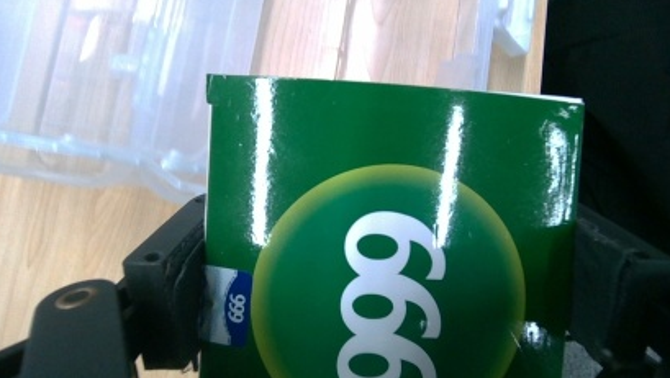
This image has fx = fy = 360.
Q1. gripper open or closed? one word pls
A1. Open

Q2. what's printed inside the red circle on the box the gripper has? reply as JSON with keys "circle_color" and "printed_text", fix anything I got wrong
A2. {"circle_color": "green with a yellow-green edge, not red", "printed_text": "999 or 666, depending on which way up it's read"}

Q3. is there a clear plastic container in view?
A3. Yes, at the top left.

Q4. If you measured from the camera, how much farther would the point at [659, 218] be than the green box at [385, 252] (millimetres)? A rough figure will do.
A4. 207

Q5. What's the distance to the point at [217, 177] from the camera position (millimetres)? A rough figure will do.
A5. 75

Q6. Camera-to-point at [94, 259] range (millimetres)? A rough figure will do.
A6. 312

